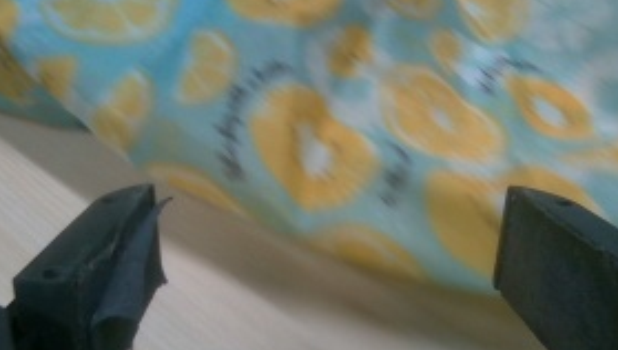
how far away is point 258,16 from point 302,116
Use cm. 4.3 centimeters
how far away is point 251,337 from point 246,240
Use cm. 3.7 centimeters
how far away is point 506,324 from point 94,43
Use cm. 17.6 centimeters
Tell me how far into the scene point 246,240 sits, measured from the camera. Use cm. 17.8 centimeters
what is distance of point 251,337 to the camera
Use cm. 15.6 centimeters
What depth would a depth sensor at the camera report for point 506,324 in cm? 16.3 centimeters
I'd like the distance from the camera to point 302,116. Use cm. 16.3 centimeters
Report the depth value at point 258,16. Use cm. 17.5 centimeters
